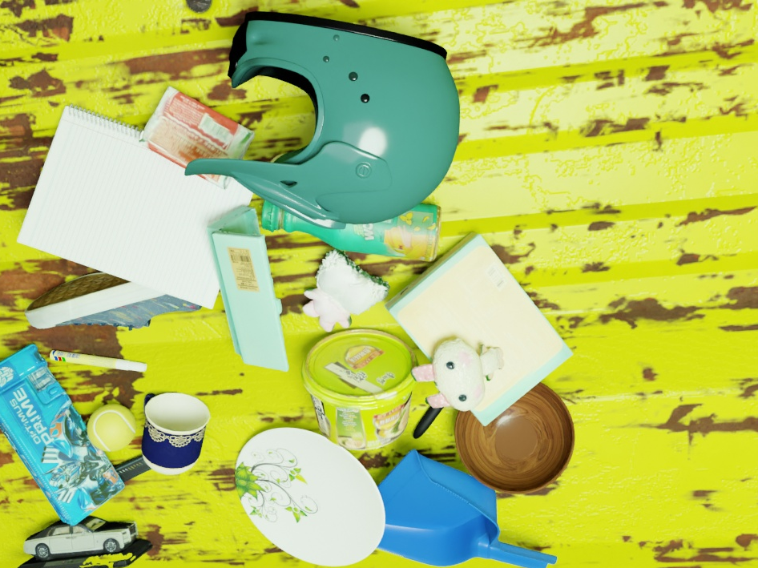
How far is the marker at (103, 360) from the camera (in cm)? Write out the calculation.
Edges: (48, 355), (147, 368)
Physical span parallel to the image plane ≈ 13.6 cm
Apparent span = √((147 − 48)² + (368 − 355)²) = 100 px
Focal length ≈ 740 px
Depth = focal length × physical span ÷ apparent span = 740 × 13.6 ÷ 100 = 100.6 cm
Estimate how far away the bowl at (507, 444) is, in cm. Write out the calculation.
Edges: (461, 461), (572, 420)
Physical span parallel to the image plane ≈ 15.3 cm
Apparent span = √((572 − 461)² + (461 − 420)²) = 118 px
Depth = focal length × physical span ÷ apparent span = 740 × 15.3 ÷ 118 = 95.9 cm
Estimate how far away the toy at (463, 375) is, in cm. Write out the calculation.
Edges: (412, 369), (500, 368)
Physical span parallel to the image plane ≈ 10.3 cm
Apparent span = √((500 − 412)² + (369 − 368)²) = 88 px
Depth = focal length × physical span ÷ apparent span = 740 × 10.3 ÷ 88 = 86.6 cm
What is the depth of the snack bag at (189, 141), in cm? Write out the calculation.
Edges: (155, 108), (243, 155)
Physical span parallel to the image plane ≈ 11.7 cm
Apparent span = √((243 − 155)² + (155 − 108)²) = 100 px
Depth = focal length × physical span ÷ apparent span = 740 × 11.7 ÷ 100 = 86.6 cm
